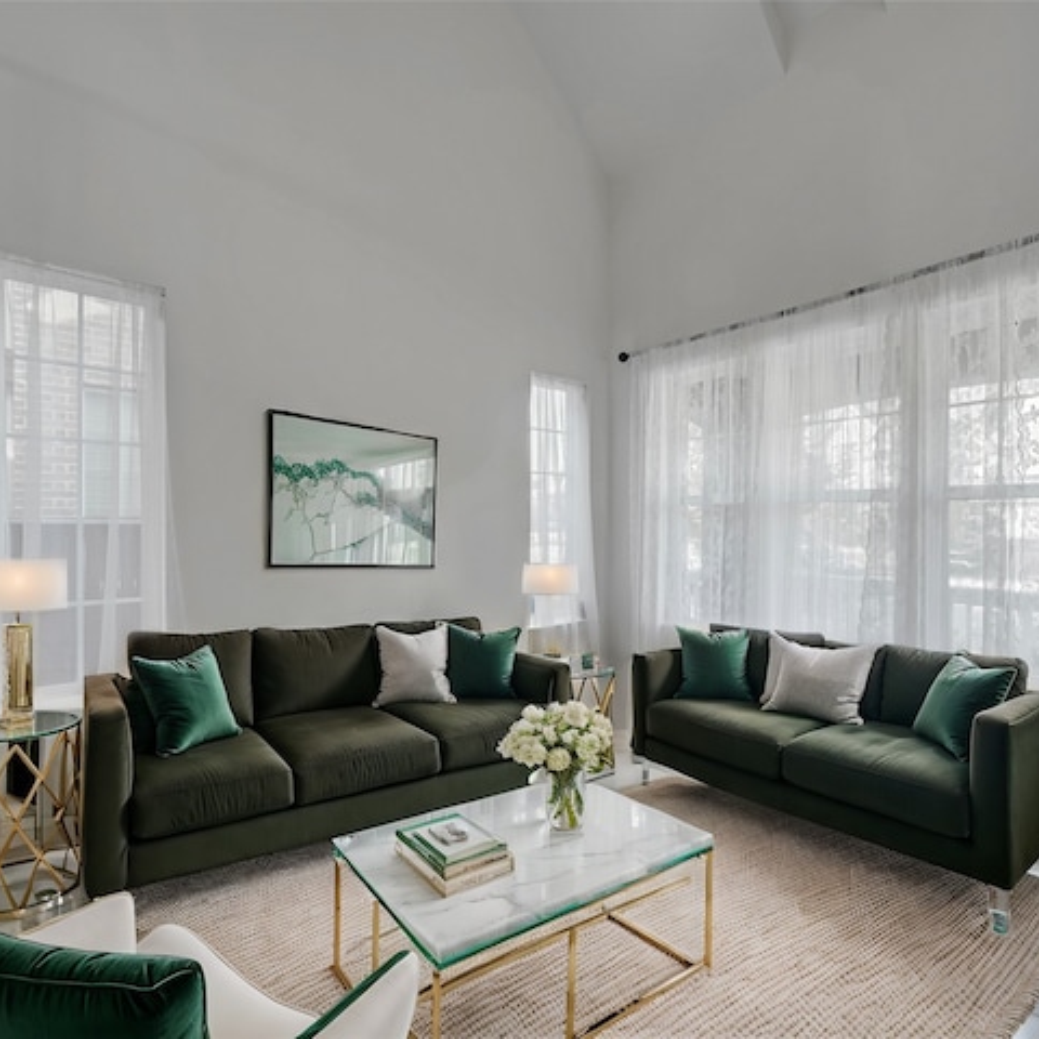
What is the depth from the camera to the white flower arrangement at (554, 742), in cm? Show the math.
Opposite edges: (497, 745), (613, 747)
True size across the view ~ 37.0 cm
Size in pixels = sqrt((613 - 497)**2 + (747 - 745)**2) = 116 px
Focal length ~ 720 px
Distance from the camera = focal length * true size / size in pixels = 720 * 37.0 / 116 = 229.7 cm
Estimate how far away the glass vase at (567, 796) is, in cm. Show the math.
Opposite edges: (567, 768), (567, 833)
True size across the view ~ 21.1 cm
Size in pixels = 833 - 768 = 65 px
Distance from the camera = focal length * true size / size in pixels = 720 * 21.1 / 65 = 233.7 cm
